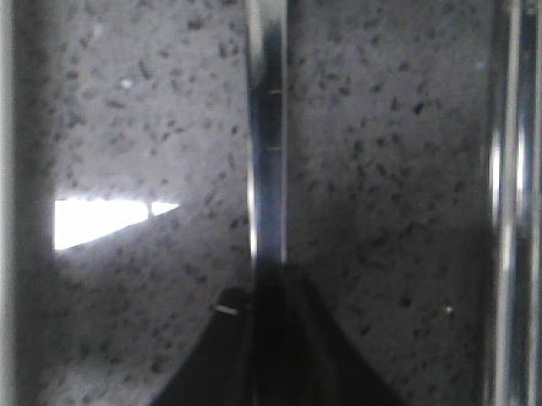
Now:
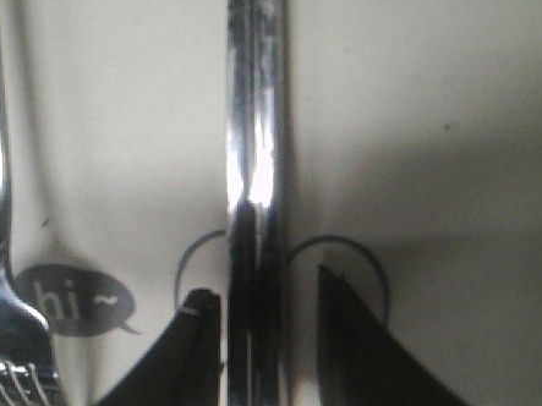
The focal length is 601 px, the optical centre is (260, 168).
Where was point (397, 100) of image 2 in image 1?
out of view
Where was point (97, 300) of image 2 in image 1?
out of view
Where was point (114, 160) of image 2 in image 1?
out of view
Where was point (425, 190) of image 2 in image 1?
out of view
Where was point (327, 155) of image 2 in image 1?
out of view
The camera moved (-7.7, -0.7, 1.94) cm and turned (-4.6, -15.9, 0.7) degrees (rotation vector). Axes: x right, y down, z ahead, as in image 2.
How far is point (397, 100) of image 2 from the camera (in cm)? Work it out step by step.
Match in image 1: out of view, so can't triangulate
Depth ≈ 11.7 cm
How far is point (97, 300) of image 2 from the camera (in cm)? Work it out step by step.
Match in image 1: out of view, so can't triangulate
Depth ≈ 14.4 cm
